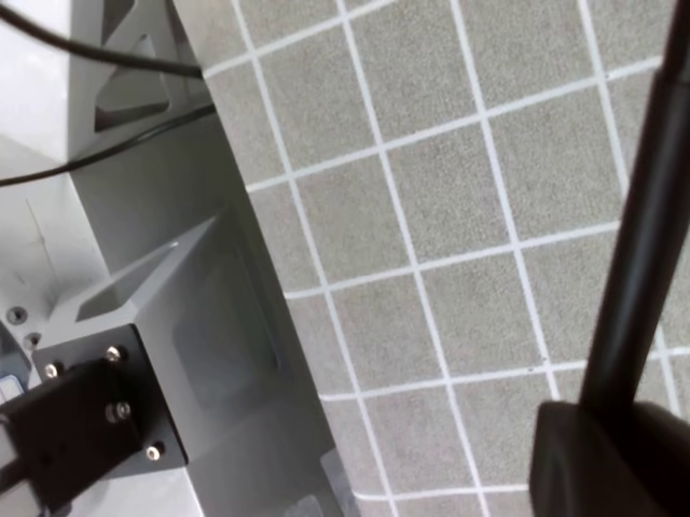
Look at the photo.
Camera distance of the point at (x=569, y=197)? 217 millimetres
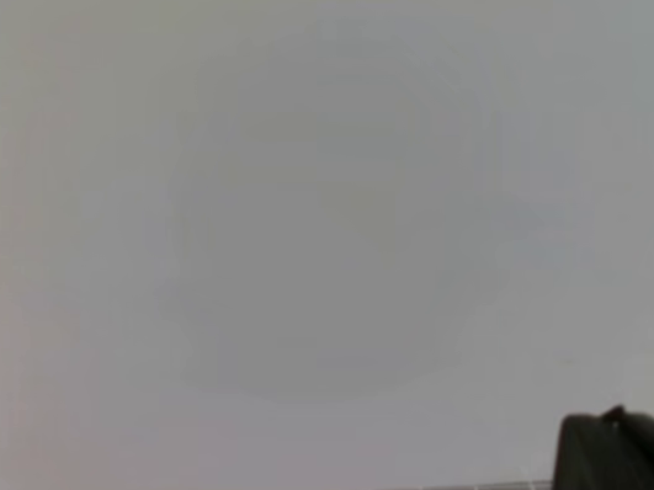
Camera distance of the point at (x=577, y=79)? 527 millimetres
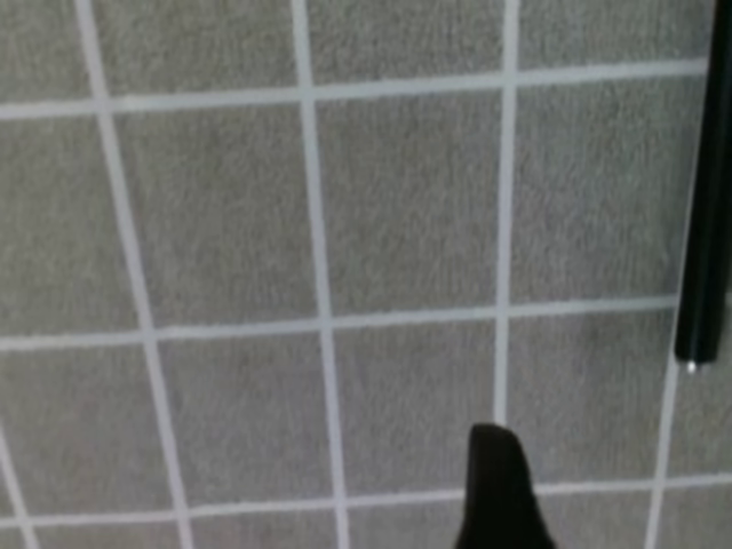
Camera distance of the point at (x=134, y=24)? 119 millimetres
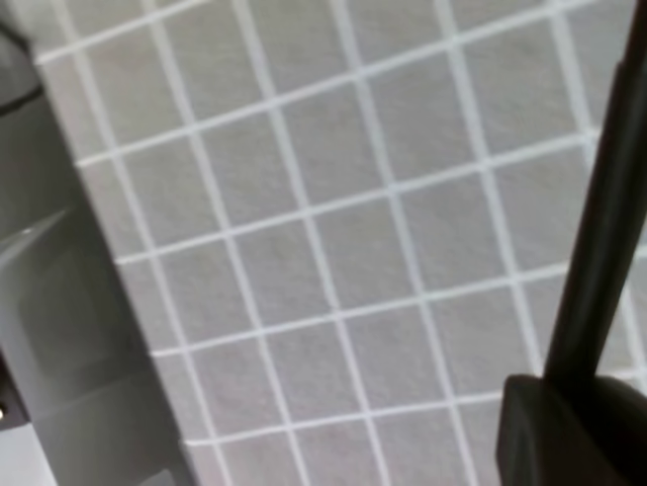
Camera distance of the point at (x=193, y=299)? 285 millimetres
